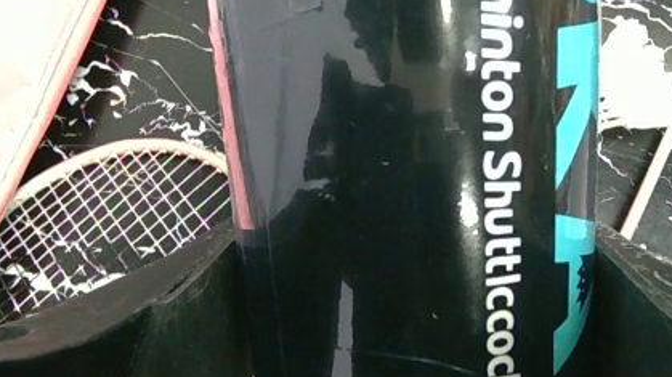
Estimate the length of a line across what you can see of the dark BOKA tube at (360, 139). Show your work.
Real span ≈ 5.9 cm
Opposite edges: (226, 139), (595, 139)
Apparent span = 595 − 226 = 369 px
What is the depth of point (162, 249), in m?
0.349
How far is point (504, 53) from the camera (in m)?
0.085
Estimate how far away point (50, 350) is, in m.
0.065
